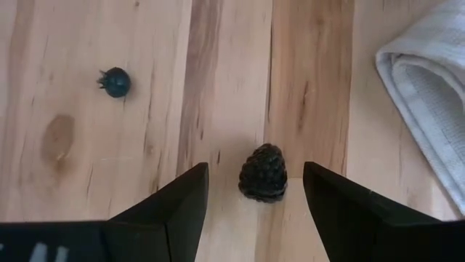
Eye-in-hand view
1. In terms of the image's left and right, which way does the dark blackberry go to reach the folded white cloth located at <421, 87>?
right
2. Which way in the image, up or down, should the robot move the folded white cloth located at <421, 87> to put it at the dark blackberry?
down
